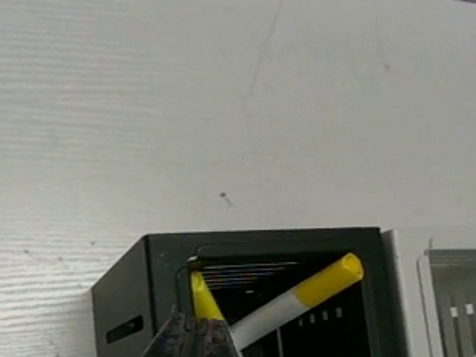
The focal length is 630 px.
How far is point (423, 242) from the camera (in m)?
0.286
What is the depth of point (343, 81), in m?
0.454
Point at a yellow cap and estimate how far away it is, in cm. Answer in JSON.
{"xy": [346, 272], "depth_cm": 26.1}
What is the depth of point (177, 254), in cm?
24.4
